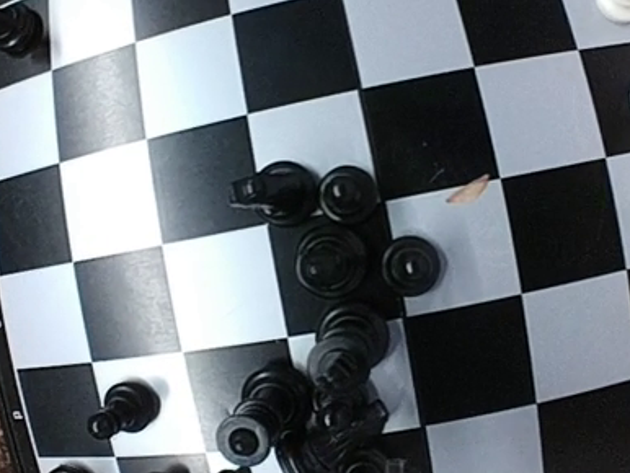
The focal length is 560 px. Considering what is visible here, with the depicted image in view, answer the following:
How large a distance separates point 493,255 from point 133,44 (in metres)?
0.122

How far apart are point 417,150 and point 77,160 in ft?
0.333

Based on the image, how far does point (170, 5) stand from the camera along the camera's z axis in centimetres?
15.7

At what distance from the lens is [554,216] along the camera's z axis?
14.1 centimetres

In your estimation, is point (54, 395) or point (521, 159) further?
point (54, 395)

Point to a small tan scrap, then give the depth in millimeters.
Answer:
[465, 190], 145 millimeters

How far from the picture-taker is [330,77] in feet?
0.491

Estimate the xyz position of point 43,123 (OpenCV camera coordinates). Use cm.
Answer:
(-8.8, -3.6, 16.3)

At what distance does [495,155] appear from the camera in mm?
143

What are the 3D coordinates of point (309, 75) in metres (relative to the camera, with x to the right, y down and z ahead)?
(-0.002, -0.044, 0.151)

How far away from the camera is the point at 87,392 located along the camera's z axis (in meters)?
0.161

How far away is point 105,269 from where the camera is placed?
0.160m

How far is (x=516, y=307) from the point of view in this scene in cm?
14.3

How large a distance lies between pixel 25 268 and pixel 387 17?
0.136 metres

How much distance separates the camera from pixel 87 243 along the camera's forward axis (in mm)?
161

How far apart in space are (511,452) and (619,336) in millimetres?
44
